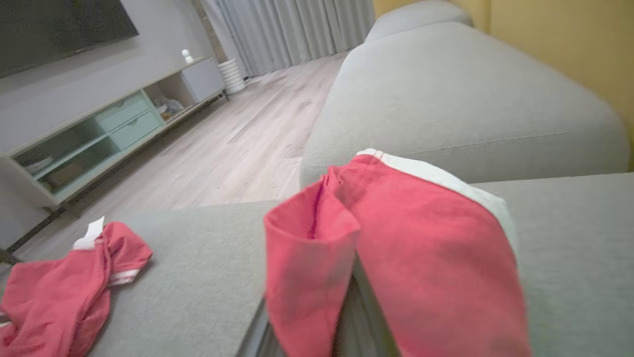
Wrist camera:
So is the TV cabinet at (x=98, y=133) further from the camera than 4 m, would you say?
no
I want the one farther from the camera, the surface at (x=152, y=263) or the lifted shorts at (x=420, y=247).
surface at (x=152, y=263)
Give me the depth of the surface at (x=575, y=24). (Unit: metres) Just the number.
0.47
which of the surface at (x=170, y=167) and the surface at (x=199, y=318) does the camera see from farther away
surface at (x=170, y=167)
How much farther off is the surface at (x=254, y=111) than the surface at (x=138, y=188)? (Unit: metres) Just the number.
0.56
